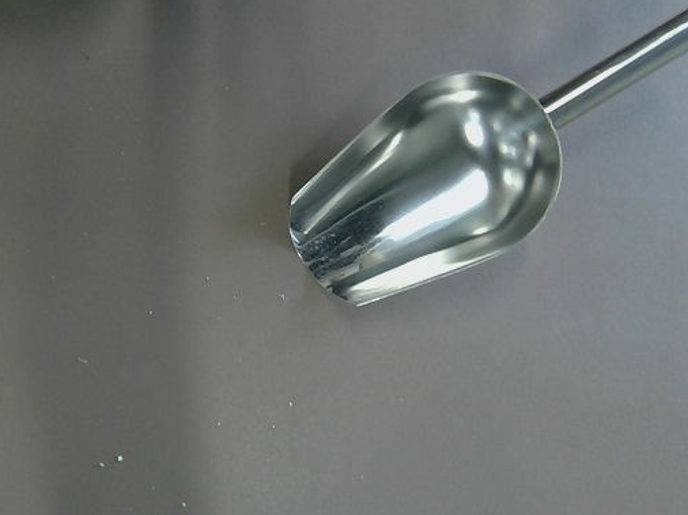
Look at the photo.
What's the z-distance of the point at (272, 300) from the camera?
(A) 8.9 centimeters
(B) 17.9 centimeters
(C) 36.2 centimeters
(C) 36.2 centimeters
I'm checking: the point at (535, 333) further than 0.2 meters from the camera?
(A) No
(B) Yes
(B) Yes
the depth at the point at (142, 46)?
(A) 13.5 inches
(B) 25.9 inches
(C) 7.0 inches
(A) 13.5 inches
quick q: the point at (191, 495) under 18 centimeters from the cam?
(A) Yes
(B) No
(B) No
